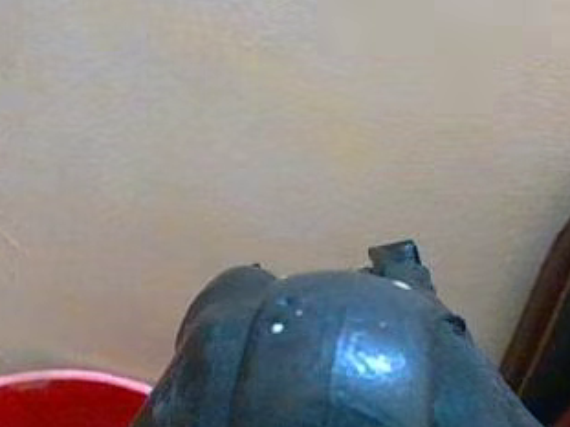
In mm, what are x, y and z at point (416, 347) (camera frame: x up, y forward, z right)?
(-11, 63, 11)

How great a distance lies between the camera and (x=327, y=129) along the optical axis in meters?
0.514

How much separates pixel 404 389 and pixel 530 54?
45.4 centimetres

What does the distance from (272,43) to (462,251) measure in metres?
0.213

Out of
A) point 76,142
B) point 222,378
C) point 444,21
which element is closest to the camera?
point 222,378

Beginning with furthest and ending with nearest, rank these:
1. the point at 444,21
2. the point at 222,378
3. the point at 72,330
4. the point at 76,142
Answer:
the point at 72,330 > the point at 76,142 > the point at 444,21 > the point at 222,378

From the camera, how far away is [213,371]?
64mm

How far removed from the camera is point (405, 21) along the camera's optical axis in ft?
1.539

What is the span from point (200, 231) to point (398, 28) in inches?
8.36

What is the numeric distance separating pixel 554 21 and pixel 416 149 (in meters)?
0.116

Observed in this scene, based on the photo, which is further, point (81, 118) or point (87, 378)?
point (87, 378)

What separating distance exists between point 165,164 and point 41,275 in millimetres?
165

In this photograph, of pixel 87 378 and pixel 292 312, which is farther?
pixel 87 378

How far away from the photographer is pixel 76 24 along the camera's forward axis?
1.601 feet

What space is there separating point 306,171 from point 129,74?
0.140 metres

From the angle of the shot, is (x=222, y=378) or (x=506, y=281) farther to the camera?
(x=506, y=281)

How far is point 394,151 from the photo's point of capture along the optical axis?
20.48 inches

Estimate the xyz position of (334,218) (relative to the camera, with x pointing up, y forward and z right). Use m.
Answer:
(-0.004, 0.554, 0.037)

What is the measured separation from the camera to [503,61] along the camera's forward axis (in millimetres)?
480

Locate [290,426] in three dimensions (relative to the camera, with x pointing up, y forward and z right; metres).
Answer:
(-0.017, 0.057, 0.000)

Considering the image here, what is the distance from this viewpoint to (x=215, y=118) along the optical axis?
20.34 inches

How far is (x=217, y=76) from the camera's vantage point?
499 millimetres

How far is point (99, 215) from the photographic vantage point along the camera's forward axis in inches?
22.59
